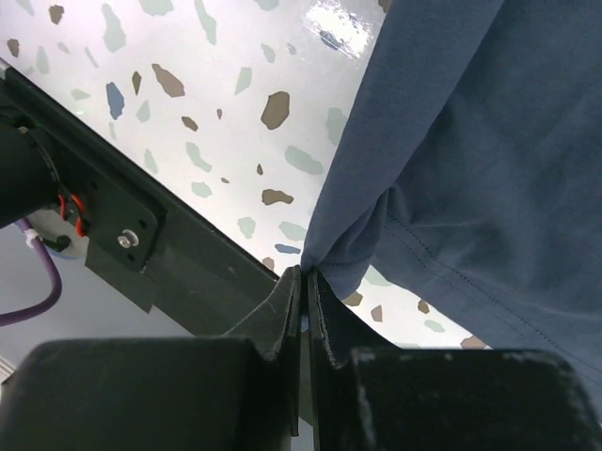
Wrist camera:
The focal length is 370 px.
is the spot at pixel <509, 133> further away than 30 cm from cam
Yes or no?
no
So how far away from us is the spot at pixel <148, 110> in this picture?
20 cm
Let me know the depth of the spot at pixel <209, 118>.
19 cm
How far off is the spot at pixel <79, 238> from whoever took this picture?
29 cm
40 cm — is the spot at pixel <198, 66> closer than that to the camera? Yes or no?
yes
